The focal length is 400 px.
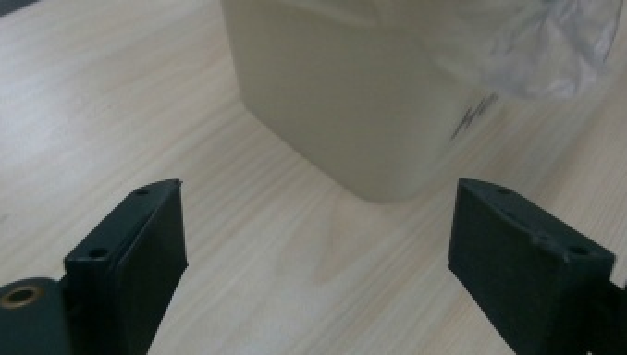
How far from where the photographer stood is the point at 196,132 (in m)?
0.26

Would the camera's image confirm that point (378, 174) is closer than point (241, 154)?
Yes

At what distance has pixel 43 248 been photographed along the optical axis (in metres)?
0.20

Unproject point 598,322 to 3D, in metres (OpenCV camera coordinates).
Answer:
(0.047, 0.024, 0.069)

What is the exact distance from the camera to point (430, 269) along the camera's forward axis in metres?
0.21

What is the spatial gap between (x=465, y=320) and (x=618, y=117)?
0.20 meters

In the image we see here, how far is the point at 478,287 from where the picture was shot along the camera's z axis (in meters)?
0.09

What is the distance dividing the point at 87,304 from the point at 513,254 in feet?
0.26

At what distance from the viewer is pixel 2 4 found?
1.46 m

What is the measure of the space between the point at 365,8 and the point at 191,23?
23.6 centimetres

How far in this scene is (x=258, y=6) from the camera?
184 millimetres

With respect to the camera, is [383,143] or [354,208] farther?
[354,208]

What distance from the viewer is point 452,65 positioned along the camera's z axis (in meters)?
0.15

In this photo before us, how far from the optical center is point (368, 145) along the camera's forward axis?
197mm

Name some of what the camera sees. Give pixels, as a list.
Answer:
- clear plastic liner (533, 39)

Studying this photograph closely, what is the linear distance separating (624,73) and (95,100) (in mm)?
392

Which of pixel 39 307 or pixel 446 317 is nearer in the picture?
pixel 39 307

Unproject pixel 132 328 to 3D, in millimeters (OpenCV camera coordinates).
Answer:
(-32, 27, 69)
